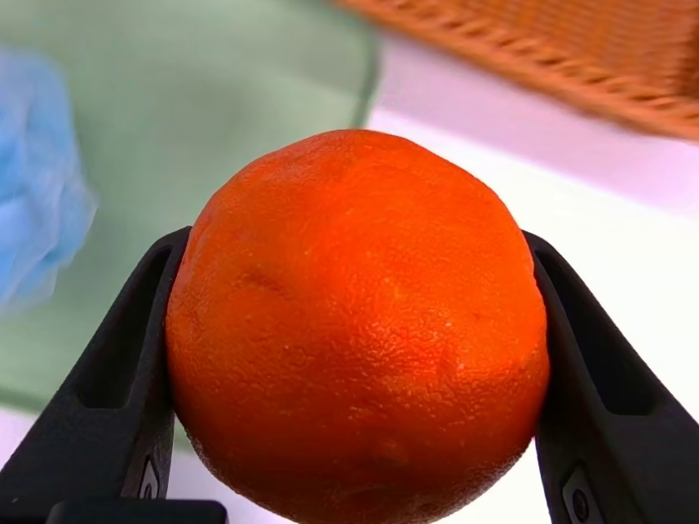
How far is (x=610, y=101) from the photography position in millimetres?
261

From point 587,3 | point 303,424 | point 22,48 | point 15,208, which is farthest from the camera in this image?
point 587,3

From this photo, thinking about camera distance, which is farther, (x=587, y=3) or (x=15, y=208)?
(x=587, y=3)

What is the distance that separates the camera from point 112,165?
0.933 ft

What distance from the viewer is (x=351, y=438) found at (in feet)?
0.254

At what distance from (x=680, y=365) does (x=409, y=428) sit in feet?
1.193

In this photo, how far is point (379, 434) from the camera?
0.254 feet

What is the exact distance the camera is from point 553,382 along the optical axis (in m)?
0.094

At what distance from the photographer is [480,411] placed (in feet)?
0.264

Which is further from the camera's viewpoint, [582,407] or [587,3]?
[587,3]

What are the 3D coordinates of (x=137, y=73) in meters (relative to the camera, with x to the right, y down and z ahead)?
(-0.120, -0.106, 0.288)

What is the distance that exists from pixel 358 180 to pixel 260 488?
0.053 meters

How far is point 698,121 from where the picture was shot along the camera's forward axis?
0.885 feet

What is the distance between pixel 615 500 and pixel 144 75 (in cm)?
29.7

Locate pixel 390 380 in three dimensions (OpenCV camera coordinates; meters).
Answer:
(0.006, 0.017, 0.076)

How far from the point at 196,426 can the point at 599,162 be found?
342mm

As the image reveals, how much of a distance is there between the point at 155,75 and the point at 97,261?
0.110 meters

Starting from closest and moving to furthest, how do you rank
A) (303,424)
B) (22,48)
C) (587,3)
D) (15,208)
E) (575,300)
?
(303,424) → (575,300) → (15,208) → (22,48) → (587,3)

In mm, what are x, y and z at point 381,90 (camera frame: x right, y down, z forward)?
(18, -104, 324)

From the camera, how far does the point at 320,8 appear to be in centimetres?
31.1

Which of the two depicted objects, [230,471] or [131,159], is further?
[131,159]

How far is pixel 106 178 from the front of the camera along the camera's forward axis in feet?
0.931

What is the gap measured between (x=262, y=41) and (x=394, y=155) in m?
0.244
